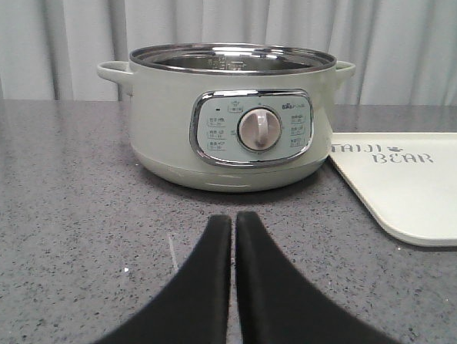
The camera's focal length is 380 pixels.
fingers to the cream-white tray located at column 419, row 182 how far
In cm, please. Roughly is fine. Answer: 39 cm
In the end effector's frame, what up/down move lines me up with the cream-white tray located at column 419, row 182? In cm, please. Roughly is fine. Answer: down 13 cm
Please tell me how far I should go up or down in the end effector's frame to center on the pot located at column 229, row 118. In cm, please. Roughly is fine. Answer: down 4 cm
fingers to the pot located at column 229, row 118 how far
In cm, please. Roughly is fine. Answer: 23 cm
